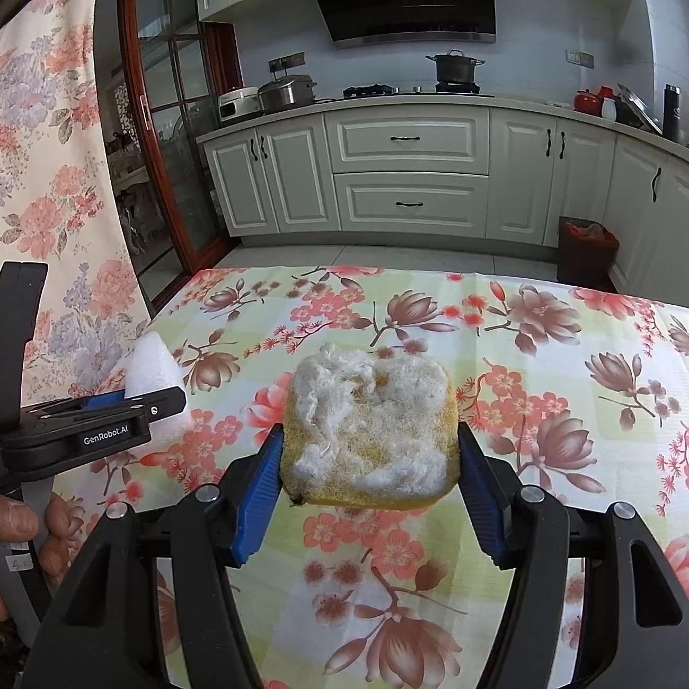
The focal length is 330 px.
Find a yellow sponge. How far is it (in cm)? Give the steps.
Pixel: (374, 424)
Edges: (283, 421), (457, 432)
Apparent span = sqrt((457 - 283)^2 + (432 - 421)^2) = 174 px
Real span: about 5.5 cm
Distance = focal length * real span / apparent span = 330 * 5.5 / 174 = 10.4 cm
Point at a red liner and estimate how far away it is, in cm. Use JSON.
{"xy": [586, 249], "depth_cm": 107.4}
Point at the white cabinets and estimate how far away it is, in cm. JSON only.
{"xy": [412, 164], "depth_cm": 129.2}
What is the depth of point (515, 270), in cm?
142.2
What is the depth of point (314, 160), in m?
1.378
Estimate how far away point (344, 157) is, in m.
1.341
